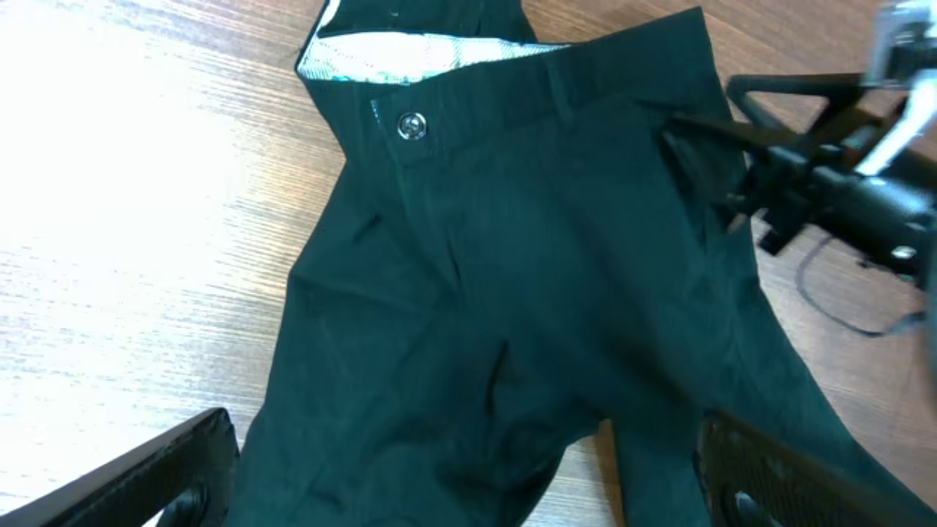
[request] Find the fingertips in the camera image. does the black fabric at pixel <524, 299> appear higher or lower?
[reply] higher
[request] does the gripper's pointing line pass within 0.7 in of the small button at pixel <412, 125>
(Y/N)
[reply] N
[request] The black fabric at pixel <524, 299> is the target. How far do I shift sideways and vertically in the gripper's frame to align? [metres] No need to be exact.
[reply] right 0.04 m and down 0.09 m
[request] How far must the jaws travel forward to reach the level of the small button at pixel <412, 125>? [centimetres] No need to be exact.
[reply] around 23 cm
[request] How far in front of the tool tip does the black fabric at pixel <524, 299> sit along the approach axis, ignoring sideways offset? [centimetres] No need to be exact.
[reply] around 21 cm
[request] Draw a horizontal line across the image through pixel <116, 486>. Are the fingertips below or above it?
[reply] above
